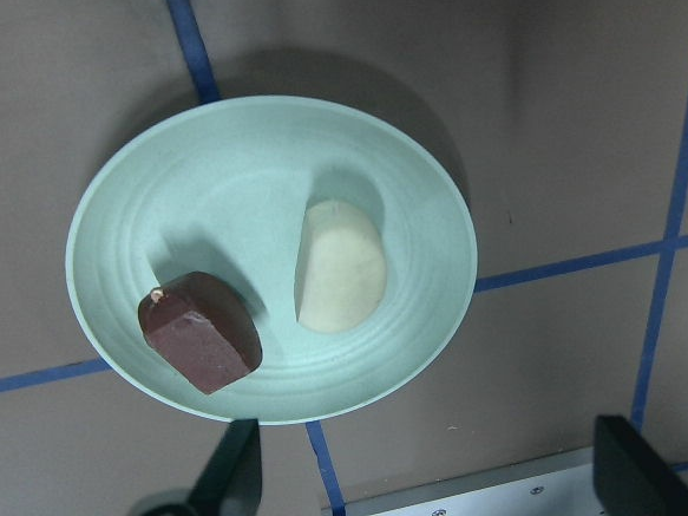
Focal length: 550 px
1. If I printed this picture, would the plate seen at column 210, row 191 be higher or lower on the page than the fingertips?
higher
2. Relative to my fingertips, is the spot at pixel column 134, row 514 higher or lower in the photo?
lower
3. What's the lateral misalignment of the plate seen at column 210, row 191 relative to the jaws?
left by 0.094 m
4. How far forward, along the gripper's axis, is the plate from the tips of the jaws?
~0.110 m
